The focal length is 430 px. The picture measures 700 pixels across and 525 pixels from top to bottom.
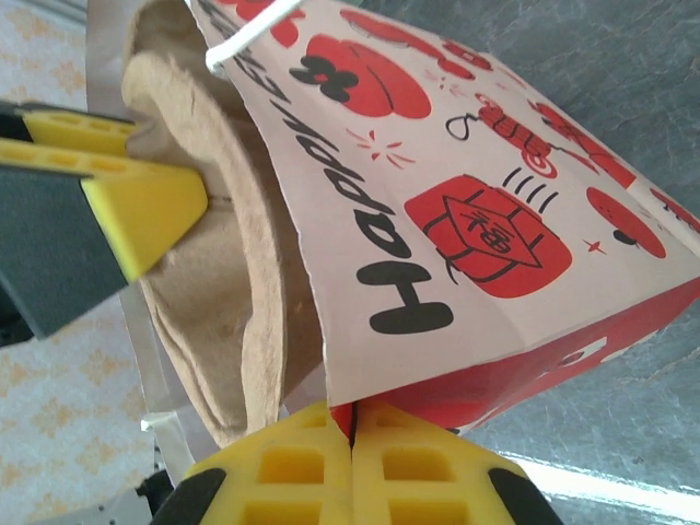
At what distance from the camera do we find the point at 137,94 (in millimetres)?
120

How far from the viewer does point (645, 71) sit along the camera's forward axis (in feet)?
0.91

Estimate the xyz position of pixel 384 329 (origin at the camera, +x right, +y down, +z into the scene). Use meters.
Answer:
(0.005, 0.013, 0.078)

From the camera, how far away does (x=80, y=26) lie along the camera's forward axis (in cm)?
76.0

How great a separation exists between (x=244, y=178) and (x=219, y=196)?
71mm

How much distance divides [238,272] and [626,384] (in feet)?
0.84

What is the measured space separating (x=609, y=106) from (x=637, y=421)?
0.21 meters

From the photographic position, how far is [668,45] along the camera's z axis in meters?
0.27

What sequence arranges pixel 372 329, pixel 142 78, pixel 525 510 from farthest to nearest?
pixel 142 78 → pixel 372 329 → pixel 525 510

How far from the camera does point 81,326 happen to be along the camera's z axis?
70.6 cm

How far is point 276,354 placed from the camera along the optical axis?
3.56 inches

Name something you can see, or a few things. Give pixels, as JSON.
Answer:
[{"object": "paper bag", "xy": [470, 197]}]

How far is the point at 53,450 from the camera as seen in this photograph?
65.8 cm

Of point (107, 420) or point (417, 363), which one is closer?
point (417, 363)

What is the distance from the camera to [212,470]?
2.49 inches

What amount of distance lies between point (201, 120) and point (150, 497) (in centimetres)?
47.2

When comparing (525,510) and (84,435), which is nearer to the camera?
(525,510)

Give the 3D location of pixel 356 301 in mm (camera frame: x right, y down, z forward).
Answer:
(0, 8, 78)
